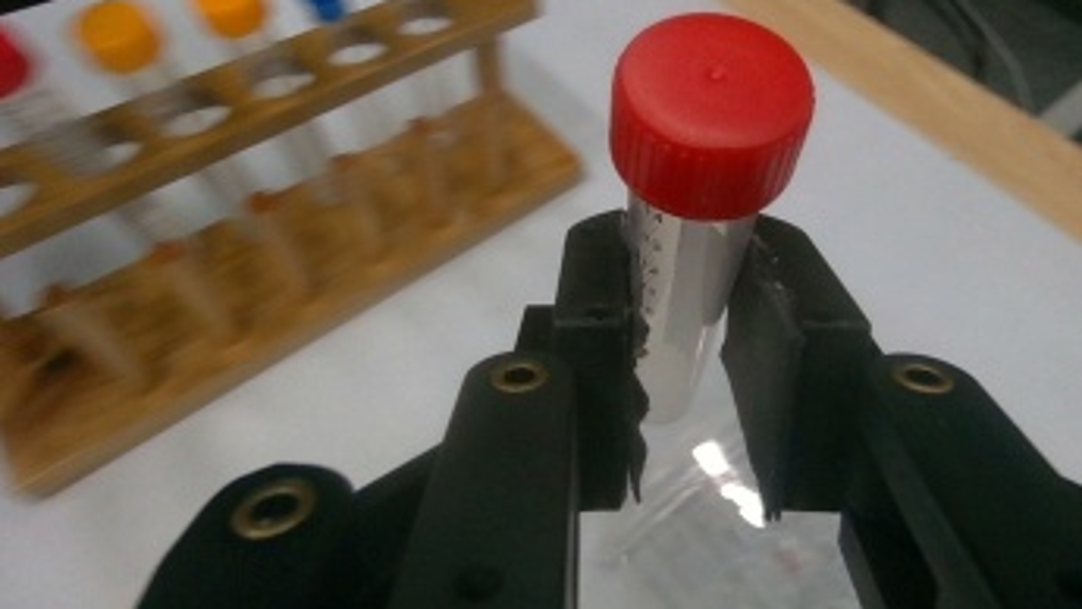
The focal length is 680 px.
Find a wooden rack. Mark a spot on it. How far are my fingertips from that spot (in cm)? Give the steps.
Where the fingertips would meet: pixel (667, 274), depth: about 11.2 cm
Wooden rack: pixel (343, 258), depth: about 28.0 cm
Ahead = object depth - fingertip depth = 28.0 - 11.2 = 16.8 cm
Right of the fingertips: about -12.0 cm
Down from the fingertips: about 0.4 cm
Distance = sqrt(ahead^2 + right^2 + down^2) = sqrt(16.8^2 + (-12.0)^2 + 0.4^2) = 20.6 cm
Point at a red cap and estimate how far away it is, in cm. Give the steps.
Location: (713, 86)
Opposite edges: (713, 14), (713, 218)
Span in pixels = 218 - 14 = 204 px
Real span: about 1.8 cm
Depth = focal length * real span / span in pixels = 680 * 1.8 / 204 = 6.0 cm
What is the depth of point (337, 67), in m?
0.247
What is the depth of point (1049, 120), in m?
1.293
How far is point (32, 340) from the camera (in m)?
0.242
